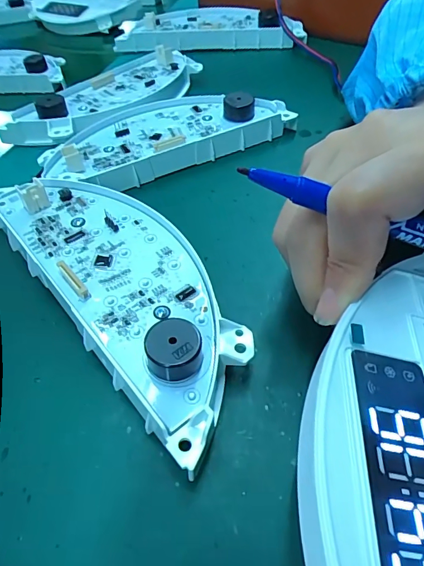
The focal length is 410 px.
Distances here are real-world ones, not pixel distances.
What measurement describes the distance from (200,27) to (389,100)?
0.273 metres

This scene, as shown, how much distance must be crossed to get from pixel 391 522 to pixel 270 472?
51mm

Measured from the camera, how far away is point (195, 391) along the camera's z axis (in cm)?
15.1

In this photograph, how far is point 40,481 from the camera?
147 mm

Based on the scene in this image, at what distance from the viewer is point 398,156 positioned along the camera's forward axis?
5.08 inches

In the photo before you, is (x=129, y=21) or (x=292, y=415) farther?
(x=129, y=21)

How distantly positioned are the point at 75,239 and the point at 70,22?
450 mm

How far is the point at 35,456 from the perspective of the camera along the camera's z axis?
153 millimetres

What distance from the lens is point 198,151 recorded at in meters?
0.265

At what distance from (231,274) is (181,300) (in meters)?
0.040

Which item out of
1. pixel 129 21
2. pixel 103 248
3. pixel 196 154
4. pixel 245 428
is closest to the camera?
pixel 245 428

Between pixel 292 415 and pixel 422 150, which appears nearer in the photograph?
pixel 422 150

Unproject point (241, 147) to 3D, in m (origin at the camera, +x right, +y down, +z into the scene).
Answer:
(0.020, -0.092, 0.280)

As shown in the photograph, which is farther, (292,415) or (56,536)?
(292,415)

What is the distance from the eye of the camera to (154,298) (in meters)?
0.178

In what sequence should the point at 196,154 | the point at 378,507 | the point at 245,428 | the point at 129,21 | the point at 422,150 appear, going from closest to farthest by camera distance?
the point at 378,507, the point at 422,150, the point at 245,428, the point at 196,154, the point at 129,21

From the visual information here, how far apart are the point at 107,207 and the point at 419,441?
0.562 ft

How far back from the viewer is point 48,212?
21.2 cm

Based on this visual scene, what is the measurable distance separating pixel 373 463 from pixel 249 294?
103 millimetres

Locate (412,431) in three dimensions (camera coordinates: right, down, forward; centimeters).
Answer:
(5.4, 4.0, 11.4)

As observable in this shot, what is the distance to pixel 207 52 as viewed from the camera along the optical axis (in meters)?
0.405

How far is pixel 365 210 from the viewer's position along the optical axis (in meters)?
0.121

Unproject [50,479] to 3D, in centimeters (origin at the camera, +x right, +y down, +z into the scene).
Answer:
(-5.8, 7.0, 14.7)
